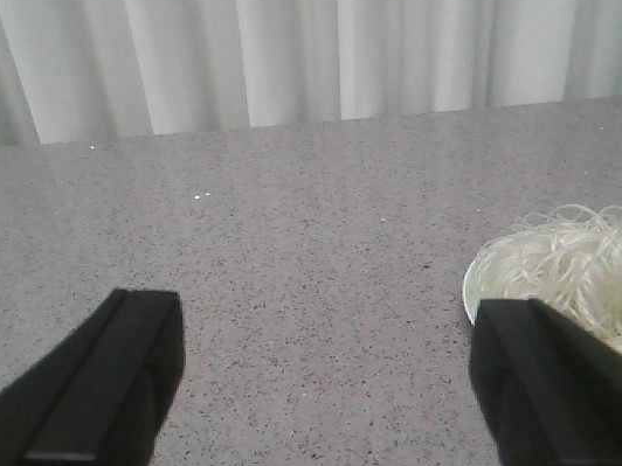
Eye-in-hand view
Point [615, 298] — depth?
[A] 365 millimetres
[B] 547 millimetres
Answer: A
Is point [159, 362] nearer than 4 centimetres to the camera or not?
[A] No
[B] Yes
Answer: A
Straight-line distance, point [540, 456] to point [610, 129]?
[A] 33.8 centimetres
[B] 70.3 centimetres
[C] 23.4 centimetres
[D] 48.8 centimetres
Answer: B
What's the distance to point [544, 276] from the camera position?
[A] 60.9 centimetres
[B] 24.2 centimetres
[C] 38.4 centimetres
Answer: C
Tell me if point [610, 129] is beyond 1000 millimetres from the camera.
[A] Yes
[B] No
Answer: B
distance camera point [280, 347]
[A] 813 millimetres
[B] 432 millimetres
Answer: B
